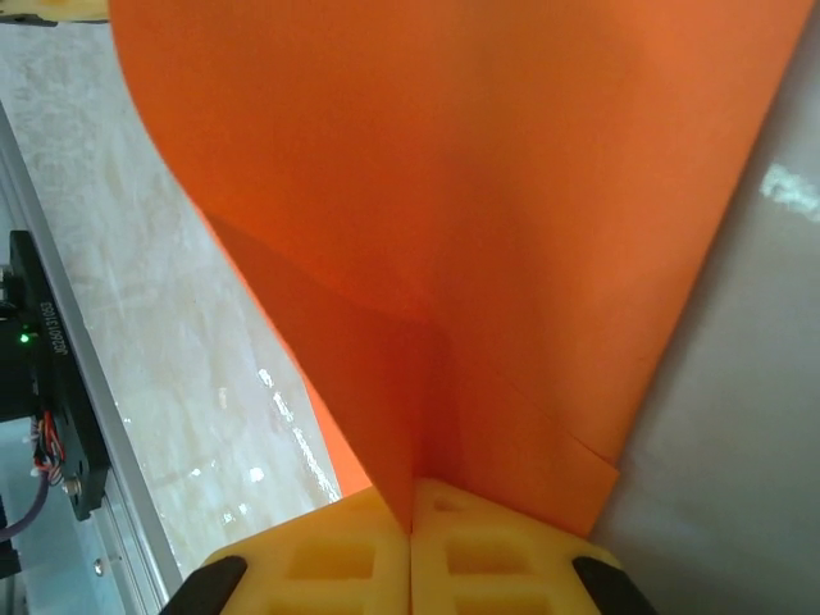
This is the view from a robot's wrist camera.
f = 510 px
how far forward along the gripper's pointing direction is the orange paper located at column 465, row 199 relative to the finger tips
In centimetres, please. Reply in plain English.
The forward distance from the fingertips along the tool axis to the orange paper is 0.7 centimeters.
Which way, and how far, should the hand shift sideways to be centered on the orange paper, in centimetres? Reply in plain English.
Measured sideways from the fingers, the position of the orange paper is 0.8 centimeters right.
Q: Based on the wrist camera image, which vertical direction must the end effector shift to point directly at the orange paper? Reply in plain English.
To aim directly at the orange paper, the end effector must shift, in its own camera frame, up.
